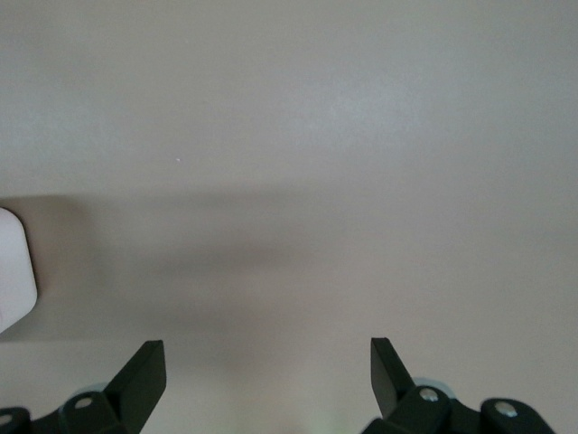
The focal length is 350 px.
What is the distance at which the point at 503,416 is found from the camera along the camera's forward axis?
0.303ft

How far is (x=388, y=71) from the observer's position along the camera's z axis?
51.5 cm

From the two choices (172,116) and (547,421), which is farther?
(547,421)

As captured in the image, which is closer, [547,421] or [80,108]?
[80,108]

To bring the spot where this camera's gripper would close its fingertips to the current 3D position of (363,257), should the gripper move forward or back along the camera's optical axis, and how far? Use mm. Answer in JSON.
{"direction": "forward", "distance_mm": 412}

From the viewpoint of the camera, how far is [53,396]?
2.145 feet

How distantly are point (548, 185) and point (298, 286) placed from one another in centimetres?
42.6

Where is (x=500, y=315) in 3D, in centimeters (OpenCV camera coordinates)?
(35.5, 16.4, 58.7)

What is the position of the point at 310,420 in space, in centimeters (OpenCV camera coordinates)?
(3.5, 37.6, 64.6)

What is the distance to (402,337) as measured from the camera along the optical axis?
23.75 inches

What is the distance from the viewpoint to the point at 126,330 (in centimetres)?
62.0

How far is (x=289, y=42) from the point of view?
0.512m

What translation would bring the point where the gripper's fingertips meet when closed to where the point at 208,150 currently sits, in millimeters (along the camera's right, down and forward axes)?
(-120, -167, 386)

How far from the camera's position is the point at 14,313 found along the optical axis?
0.541 meters

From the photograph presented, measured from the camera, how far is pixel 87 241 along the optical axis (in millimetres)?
588

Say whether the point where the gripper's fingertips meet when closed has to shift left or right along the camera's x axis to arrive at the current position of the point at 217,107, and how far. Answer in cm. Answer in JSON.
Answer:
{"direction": "left", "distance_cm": 10.3}

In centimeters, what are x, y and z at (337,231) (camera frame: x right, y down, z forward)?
(7.5, 2.0, 56.8)

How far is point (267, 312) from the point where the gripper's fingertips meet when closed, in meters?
0.452

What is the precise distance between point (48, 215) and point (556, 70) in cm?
82.6

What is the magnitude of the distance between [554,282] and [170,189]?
64.9cm

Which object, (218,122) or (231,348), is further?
(231,348)

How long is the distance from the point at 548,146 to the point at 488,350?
35.1cm

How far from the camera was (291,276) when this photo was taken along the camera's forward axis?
587 millimetres

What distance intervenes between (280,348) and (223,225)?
24.0 centimetres

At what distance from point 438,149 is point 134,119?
18.70 inches
